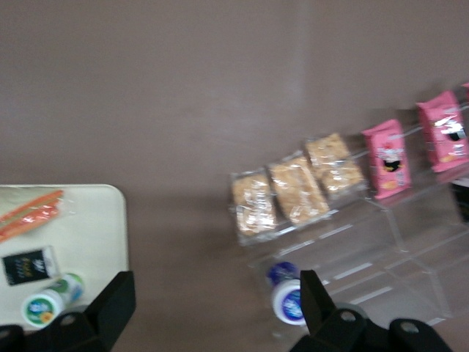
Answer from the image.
Operator: How far to the side of the end effector does the tray @ (88,220) lie (mm)? Format: JSON Use signs: + is right.
Robot: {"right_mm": -264}
Operator: What about the blue-lidded jar @ (289,298), within 200 millimetres of the jaw tips? Format: JSON
Robot: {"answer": false}
Operator: Does the TCP fall short of the tray @ (88,220) after 800 millimetres along its heading? Format: JSON
Robot: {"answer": false}
